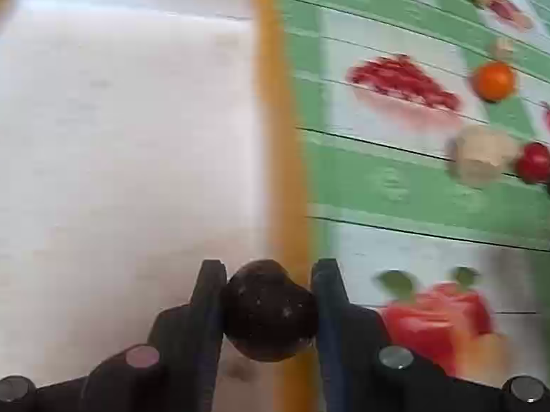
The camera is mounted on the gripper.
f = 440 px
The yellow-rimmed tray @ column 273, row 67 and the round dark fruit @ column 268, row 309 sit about 15 centimeters from each other.
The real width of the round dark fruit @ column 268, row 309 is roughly 3 centimeters.
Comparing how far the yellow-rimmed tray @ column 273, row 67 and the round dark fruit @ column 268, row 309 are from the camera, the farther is the yellow-rimmed tray.
